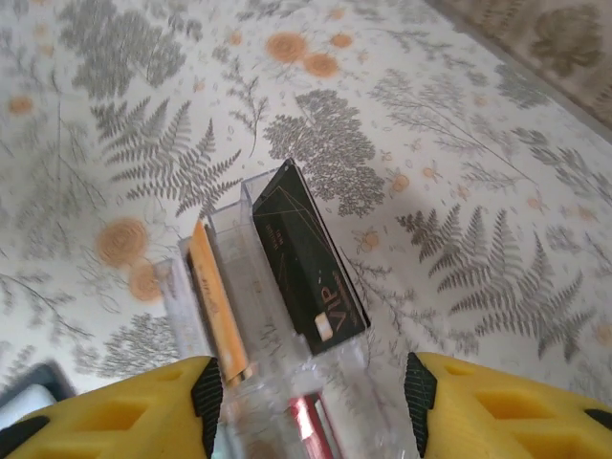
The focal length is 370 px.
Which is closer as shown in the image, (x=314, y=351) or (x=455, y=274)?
(x=314, y=351)

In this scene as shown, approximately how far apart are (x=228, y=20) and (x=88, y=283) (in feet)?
0.937

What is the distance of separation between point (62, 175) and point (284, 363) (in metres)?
0.240

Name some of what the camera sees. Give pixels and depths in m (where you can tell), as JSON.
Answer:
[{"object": "black card", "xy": [305, 263], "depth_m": 0.177}, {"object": "clear rack", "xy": [236, 253]}]

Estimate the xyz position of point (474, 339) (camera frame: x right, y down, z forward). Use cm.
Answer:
(11.8, 7.9, 26.5)

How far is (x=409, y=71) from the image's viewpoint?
0.357 meters

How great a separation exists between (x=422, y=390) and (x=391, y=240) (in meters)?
0.214

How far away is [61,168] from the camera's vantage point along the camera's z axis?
311 millimetres

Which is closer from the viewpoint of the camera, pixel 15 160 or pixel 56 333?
pixel 56 333

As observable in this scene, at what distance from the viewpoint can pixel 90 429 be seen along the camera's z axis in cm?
6.1

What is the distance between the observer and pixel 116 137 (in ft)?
1.064

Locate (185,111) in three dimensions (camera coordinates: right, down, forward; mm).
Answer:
(-111, -106, 335)

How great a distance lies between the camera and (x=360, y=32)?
37.6cm

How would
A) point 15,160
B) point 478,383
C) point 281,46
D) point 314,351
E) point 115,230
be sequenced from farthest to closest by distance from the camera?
point 281,46 → point 15,160 → point 115,230 → point 314,351 → point 478,383

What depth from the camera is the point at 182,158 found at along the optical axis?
317 millimetres

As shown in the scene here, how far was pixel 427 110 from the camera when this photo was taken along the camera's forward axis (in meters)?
0.339

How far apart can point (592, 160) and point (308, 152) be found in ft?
0.815

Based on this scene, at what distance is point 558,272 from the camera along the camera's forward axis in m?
0.284
